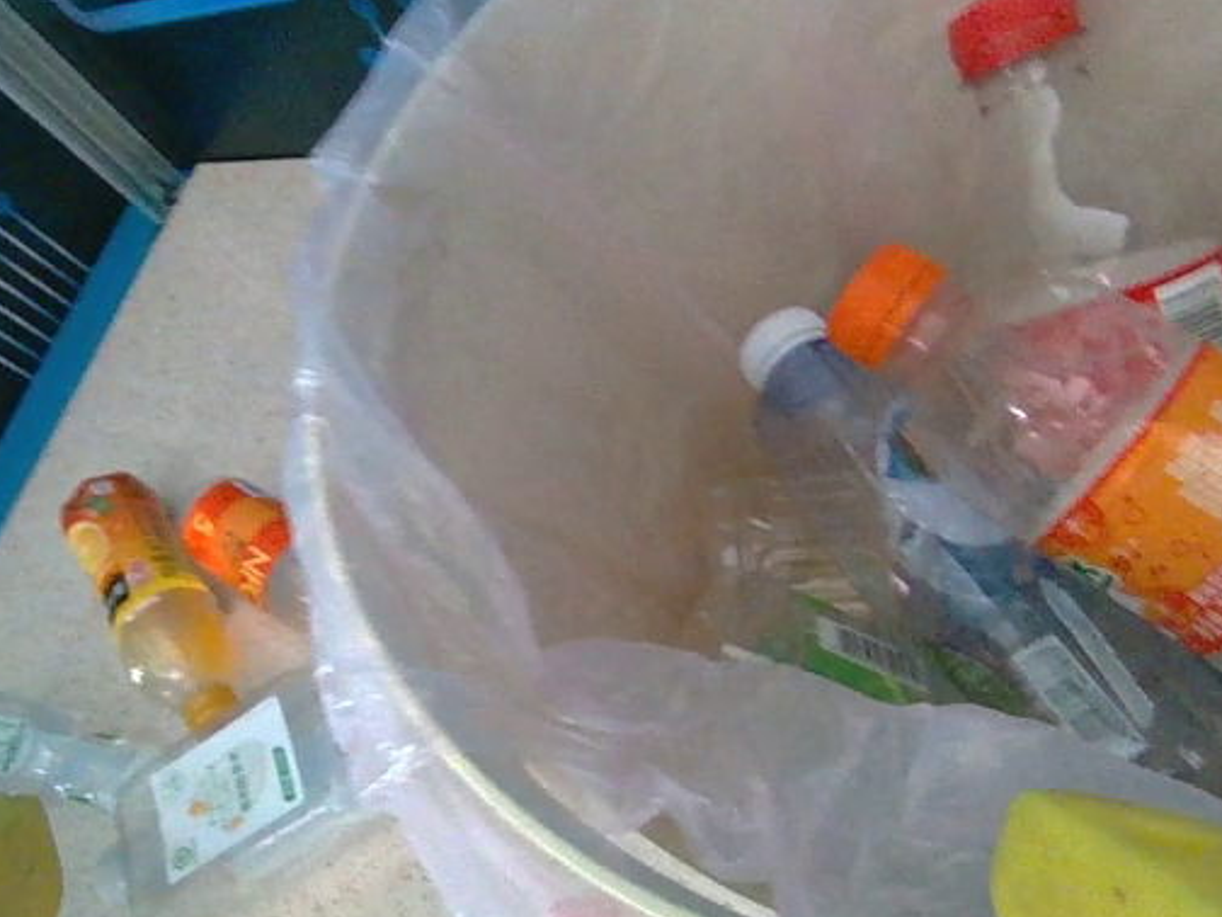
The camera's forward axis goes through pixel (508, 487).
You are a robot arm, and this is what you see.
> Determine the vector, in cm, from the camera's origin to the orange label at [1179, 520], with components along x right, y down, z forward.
(14.1, 0.7, 19.7)
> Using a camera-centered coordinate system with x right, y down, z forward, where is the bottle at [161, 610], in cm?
(-20.1, 7.1, 54.9)
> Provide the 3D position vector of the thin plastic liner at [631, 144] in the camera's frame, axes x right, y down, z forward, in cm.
(3.6, -10.0, 27.5)
